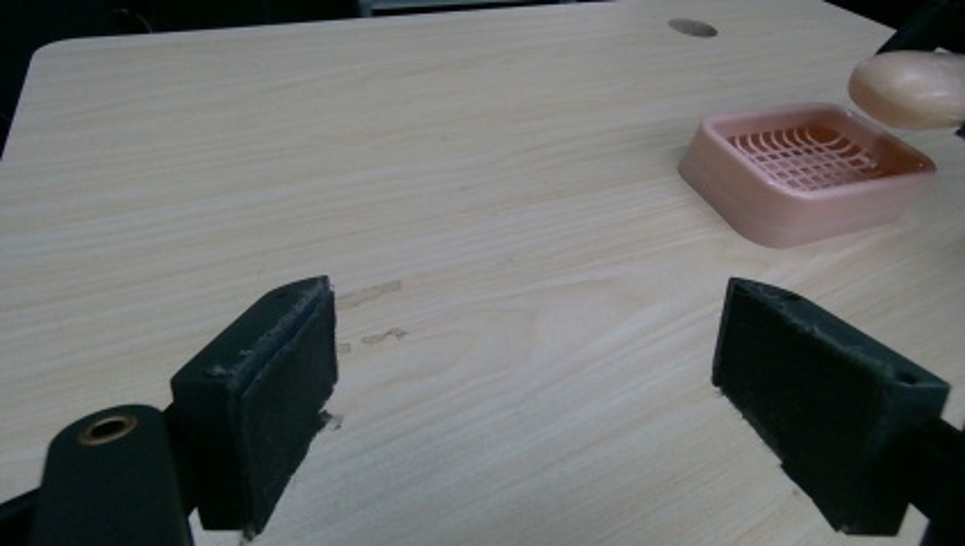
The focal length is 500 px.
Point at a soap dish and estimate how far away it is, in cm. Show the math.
Position in the image: (802, 174)
Edge pixels: (695, 188), (927, 159)
Span in pixels = sqrt((927 - 695)**2 + (188 - 159)**2) = 234 px
Actual span ~ 13.1 cm
Depth = focal length * actual span / span in pixels = 500 * 13.1 / 234 = 28.0 cm
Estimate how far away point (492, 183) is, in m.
0.286
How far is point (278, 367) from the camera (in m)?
0.070
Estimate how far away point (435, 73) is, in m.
0.372
